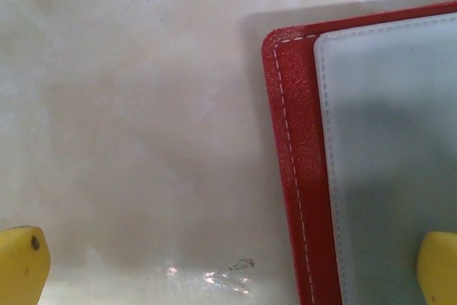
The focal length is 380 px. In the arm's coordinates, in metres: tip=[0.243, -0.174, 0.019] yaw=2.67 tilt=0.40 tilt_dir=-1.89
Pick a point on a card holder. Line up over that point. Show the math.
Card holder: pixel (291, 166)
Where the gripper would land: (235, 233)
Gap right in the image ≈ 0.015 m
Gap up in the image ≈ 0.020 m
Image right, in the arm's axes = (cos(yaw), sin(yaw)) = (cos(2.67), sin(2.67)) = (-0.891, 0.454)
Image up, in the arm's axes = (-sin(yaw), cos(yaw)) = (-0.454, -0.891)
Move = gap right × image right + gap up × image up = 0.015 × (-0.891, 0.454) + 0.020 × (-0.454, -0.891) = (-0.022, -0.011) m
Goal = tip + move = (0.243, -0.174) + (-0.022, -0.011) = (0.221, -0.185) m
Distance to move = √((-0.022)² + (-0.011)²) = 0.025 m
Lined up before moving (within 0.02 m)? 0.025 ≥ 0.02, so no
